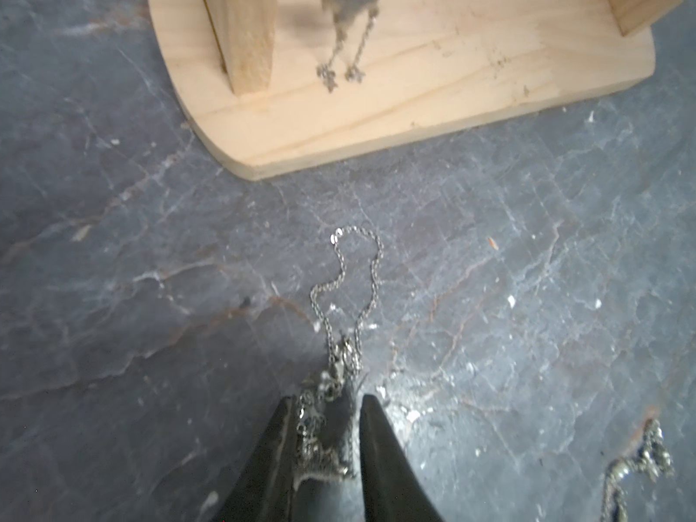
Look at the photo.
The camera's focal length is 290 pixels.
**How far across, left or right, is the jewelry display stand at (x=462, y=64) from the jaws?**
Roughly 0.058 m to the right.

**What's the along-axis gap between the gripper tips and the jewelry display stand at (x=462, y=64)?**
0.083 m ahead.

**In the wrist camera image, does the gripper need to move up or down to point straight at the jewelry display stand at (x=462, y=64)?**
Shift up, then it points at the jewelry display stand at (x=462, y=64).

